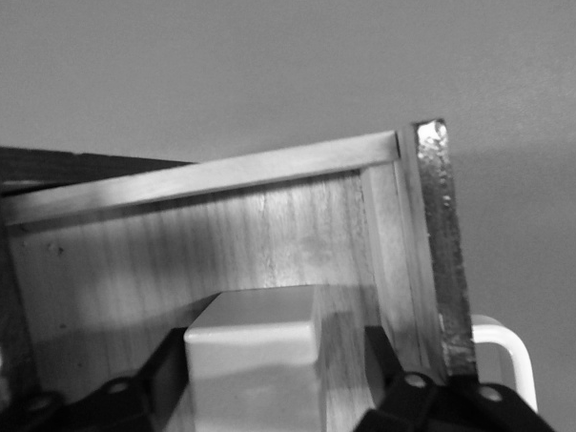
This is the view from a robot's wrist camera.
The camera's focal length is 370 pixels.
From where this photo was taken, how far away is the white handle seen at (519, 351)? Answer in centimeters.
14.5
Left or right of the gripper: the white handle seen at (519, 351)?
right
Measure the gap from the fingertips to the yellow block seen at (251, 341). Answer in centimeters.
3.2
